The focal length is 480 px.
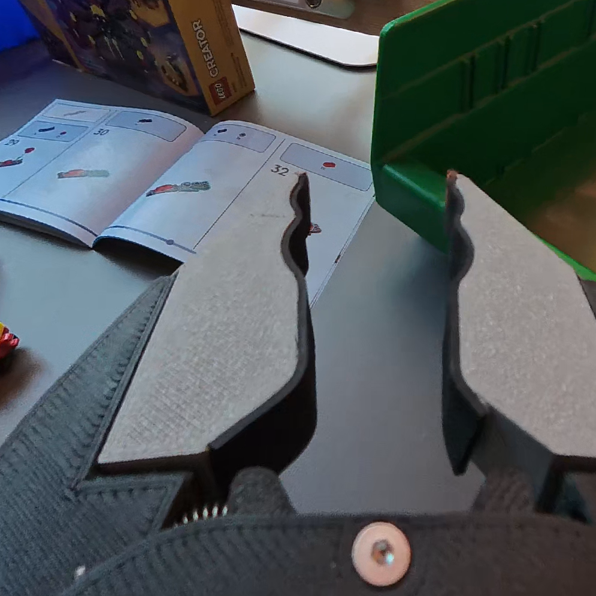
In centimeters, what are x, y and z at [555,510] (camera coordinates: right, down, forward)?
(3.6, 2.9, 6.6)

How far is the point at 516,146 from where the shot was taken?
0.238m

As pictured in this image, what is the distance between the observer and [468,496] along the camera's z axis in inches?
6.42

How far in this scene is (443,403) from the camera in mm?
83

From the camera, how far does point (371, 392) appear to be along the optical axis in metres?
0.192

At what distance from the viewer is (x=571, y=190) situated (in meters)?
0.227

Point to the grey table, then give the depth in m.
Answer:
[66, 295], 0.256 m

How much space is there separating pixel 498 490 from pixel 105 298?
222mm

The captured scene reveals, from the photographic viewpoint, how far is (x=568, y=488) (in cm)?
6.1

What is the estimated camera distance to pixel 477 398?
70mm

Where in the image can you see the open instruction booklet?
(153,177)

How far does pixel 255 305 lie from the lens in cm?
9.0

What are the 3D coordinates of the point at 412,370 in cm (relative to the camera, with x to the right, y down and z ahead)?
(4.7, 2.8, 19.3)
